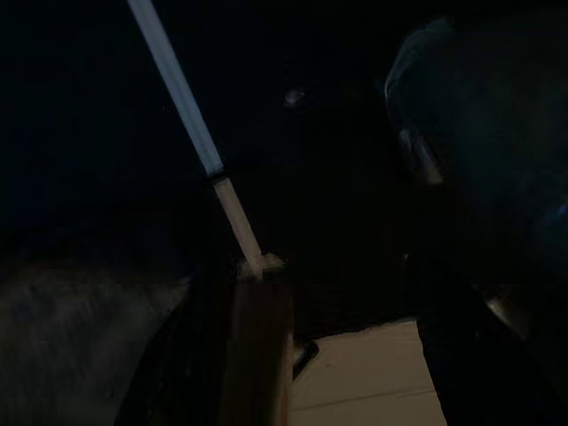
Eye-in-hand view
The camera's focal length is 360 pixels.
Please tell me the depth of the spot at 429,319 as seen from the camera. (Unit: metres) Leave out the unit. 0.087
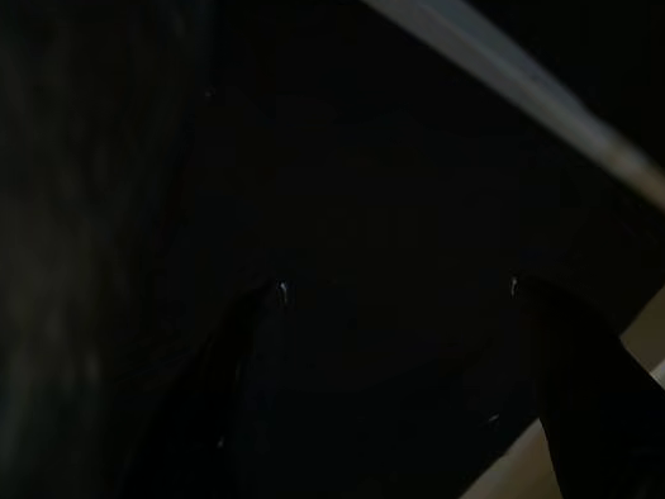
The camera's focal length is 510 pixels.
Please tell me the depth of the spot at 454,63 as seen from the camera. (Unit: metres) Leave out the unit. 0.497
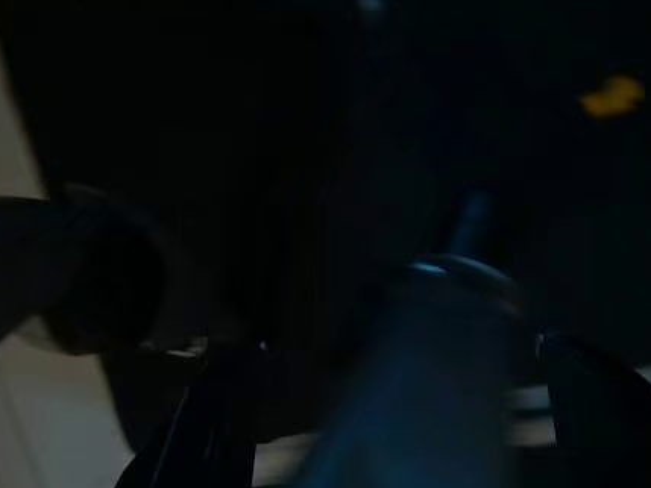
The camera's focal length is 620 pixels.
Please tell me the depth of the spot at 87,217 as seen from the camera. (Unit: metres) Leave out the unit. 0.352
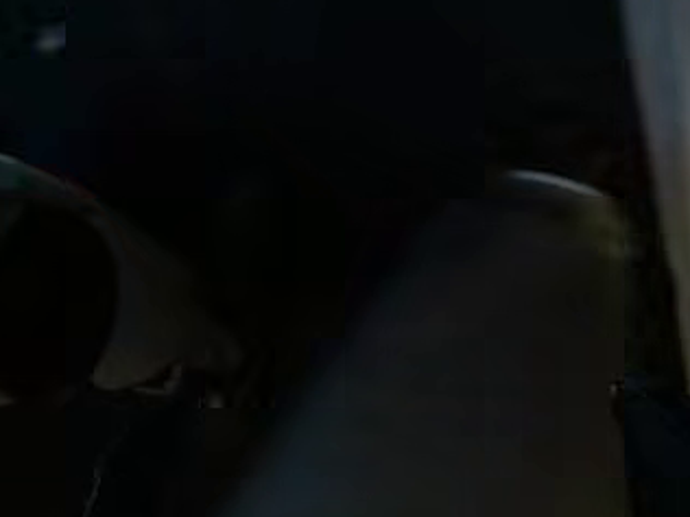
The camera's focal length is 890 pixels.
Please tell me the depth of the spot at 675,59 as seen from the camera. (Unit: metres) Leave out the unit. 0.588
